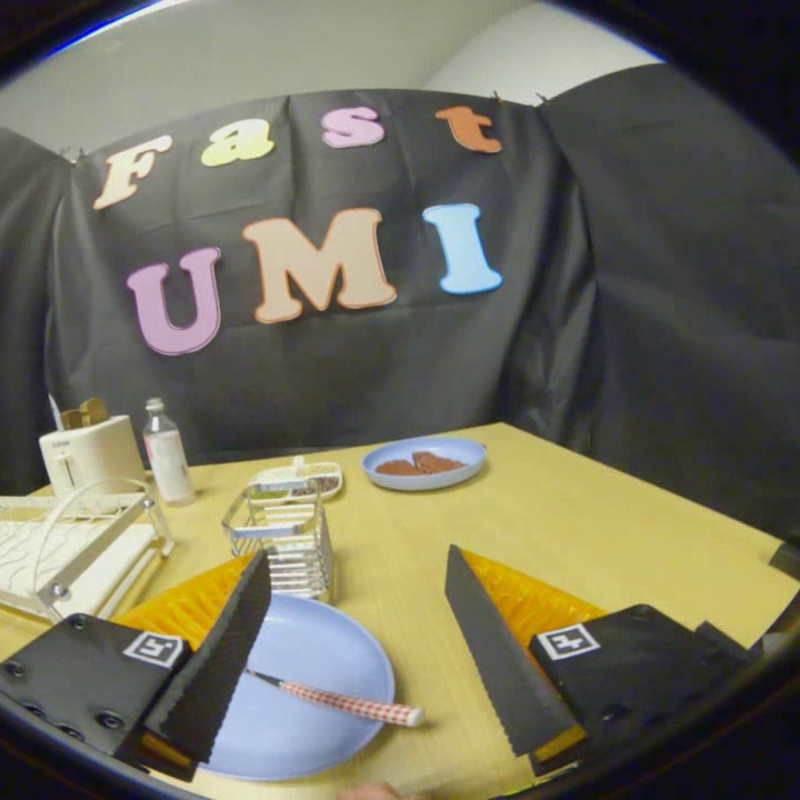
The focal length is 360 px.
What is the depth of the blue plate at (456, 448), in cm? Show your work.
Actual size ≈ 19.6 cm
Edges: (364, 471), (484, 456)
Size in the image = √((484 - 364)² + (471 - 456)²) = 121 px
Distance from the camera = focal length · actual size / size in the image = 360 · 19.6 / 121 = 58.3 cm
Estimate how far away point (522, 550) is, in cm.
30.4
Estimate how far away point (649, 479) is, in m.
0.696
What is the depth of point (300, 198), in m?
0.852
